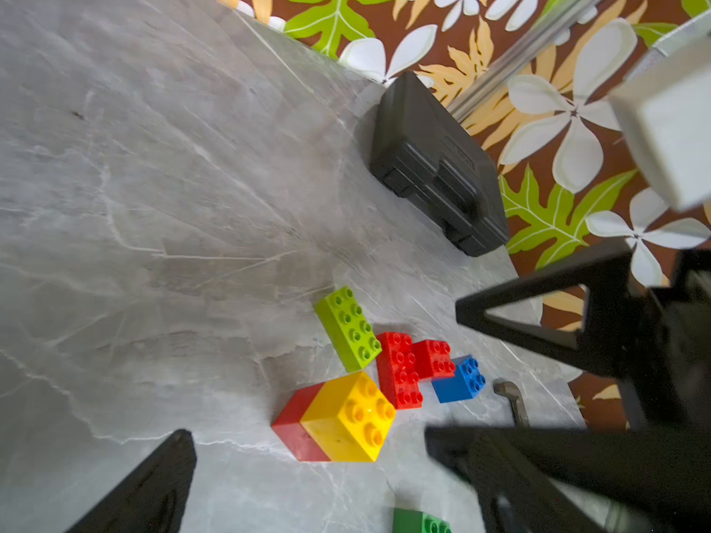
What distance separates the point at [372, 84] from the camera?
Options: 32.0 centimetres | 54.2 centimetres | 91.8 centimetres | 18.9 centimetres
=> 54.2 centimetres
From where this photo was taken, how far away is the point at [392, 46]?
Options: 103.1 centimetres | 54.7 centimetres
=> 54.7 centimetres
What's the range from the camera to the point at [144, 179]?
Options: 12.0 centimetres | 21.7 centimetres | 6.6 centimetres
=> 21.7 centimetres
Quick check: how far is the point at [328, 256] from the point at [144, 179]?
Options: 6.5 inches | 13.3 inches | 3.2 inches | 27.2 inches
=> 6.5 inches
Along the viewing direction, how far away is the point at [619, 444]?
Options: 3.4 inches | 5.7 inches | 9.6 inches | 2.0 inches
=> 3.4 inches
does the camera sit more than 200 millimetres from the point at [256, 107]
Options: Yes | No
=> Yes
